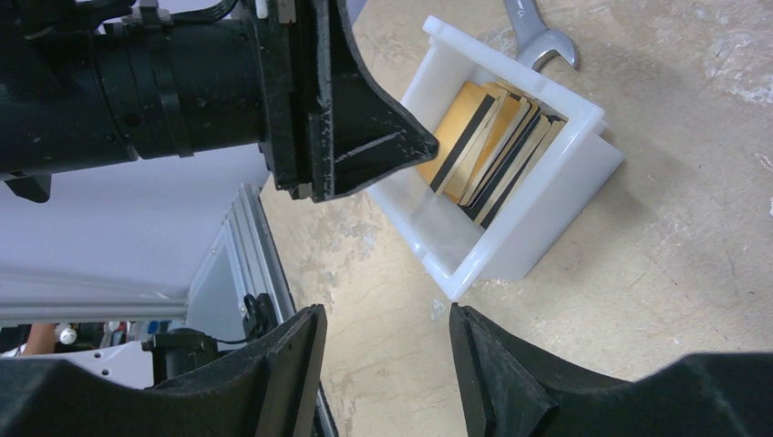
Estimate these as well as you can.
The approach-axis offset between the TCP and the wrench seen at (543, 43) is 0.200m.
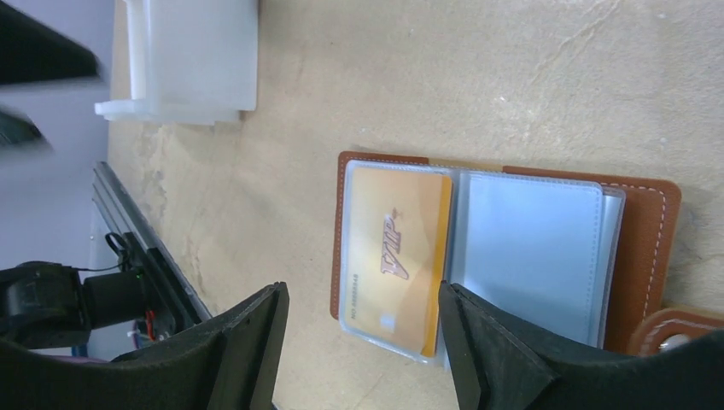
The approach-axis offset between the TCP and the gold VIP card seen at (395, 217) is 0.035m.
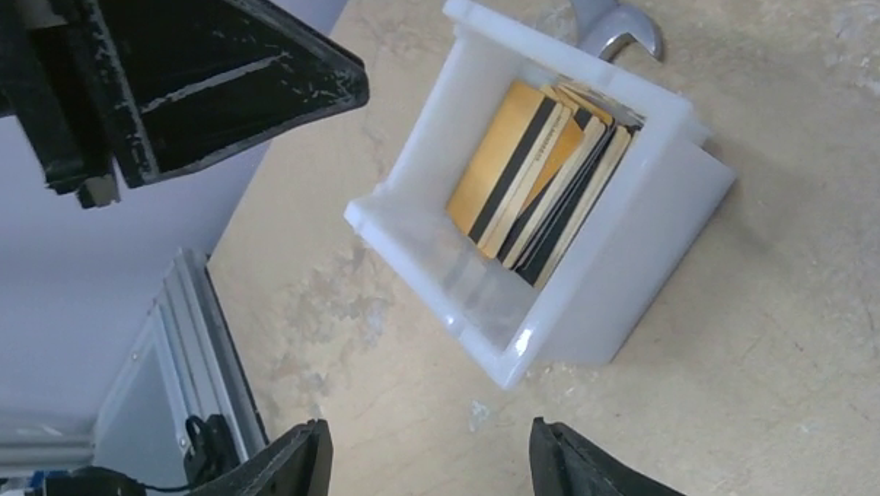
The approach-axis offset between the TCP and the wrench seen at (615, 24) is 0.230m.
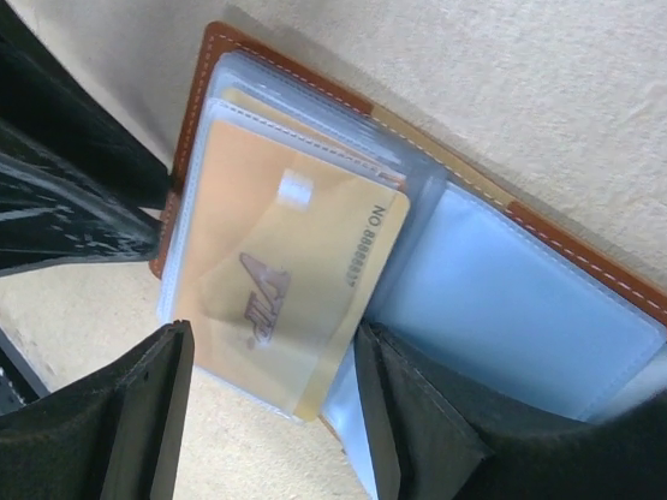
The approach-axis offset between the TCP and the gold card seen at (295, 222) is 0.012m.
